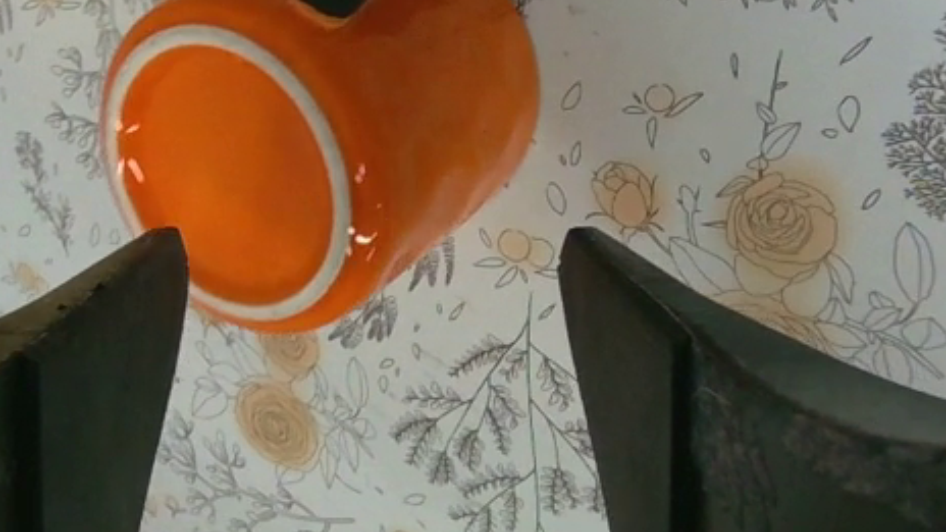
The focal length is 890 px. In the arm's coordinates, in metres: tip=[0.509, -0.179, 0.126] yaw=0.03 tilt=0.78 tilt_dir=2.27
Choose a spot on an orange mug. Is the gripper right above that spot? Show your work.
Orange mug: pixel (317, 121)
Spot straight below the gripper: (589, 107)
Offset right in the picture ≈ -0.028 m
Offset up in the picture ≈ 0.013 m
Picture right, in the arm's axes = (cos(yaw), sin(yaw)) = (cos(0.03), sin(0.03)) = (1.000, 0.030)
Picture up, in the arm's axes = (-sin(yaw), cos(yaw)) = (-0.030, 1.000)
Move = offset right × picture right + offset up × picture up = -0.028 × (1.000, 0.030) + 0.013 × (-0.030, 1.000) = (-0.028, 0.012) m
Goal = tip + move = (0.509, -0.179) + (-0.028, 0.012) = (0.481, -0.167) m
Length of the move = √((-0.028)² + 0.012²) = 0.030 m
Lined up (within 0.02 m)? 0.030 ≥ 0.02, so no
